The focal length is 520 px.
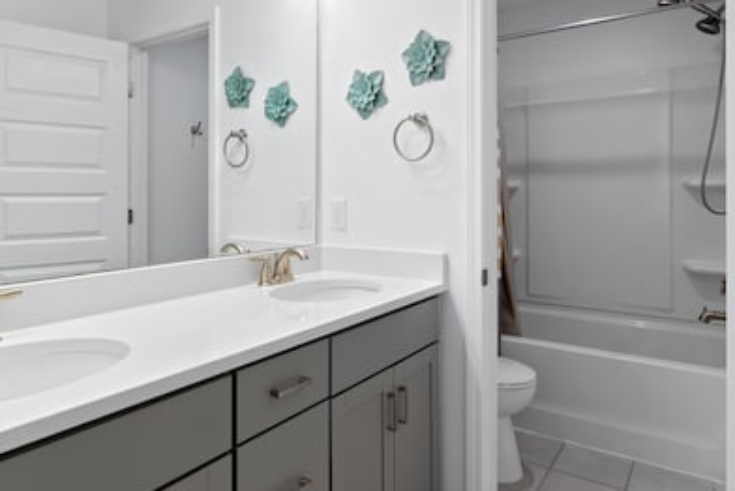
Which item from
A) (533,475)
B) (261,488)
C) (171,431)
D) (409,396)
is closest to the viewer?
(171,431)

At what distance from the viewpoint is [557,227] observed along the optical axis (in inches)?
129

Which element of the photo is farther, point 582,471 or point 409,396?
point 582,471

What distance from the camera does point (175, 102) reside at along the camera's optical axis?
162cm

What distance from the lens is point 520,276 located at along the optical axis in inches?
136

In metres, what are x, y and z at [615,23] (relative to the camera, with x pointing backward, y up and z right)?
(-2.91, 1.30, 1.45)

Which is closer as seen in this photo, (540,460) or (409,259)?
(409,259)

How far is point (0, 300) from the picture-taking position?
1192mm

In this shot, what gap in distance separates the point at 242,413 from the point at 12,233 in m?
0.72

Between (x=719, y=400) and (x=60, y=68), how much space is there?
258 cm

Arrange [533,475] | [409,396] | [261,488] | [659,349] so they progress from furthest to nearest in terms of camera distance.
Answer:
[659,349] > [533,475] > [409,396] > [261,488]

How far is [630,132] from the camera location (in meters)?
2.95

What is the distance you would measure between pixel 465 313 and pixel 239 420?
912 mm

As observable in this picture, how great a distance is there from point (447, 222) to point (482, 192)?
0.16 metres

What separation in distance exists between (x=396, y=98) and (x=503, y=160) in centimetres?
132

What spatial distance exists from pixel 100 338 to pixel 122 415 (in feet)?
1.18

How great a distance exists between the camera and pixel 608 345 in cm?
309

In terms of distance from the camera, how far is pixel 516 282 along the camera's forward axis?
3481 mm

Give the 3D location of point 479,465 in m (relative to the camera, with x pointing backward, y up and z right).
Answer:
(-1.77, -0.70, 0.36)

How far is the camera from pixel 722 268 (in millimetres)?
2712

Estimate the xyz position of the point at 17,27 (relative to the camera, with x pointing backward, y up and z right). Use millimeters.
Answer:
(-1202, 521, -829)

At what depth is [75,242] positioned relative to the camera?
137cm

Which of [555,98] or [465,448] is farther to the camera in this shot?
[555,98]
